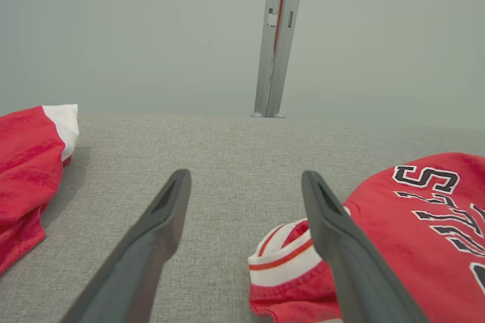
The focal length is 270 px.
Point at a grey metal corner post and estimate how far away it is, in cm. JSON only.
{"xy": [275, 20], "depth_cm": 63.1}
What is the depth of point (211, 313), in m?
0.17
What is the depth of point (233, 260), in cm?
20.2
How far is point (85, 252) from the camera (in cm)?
20.0
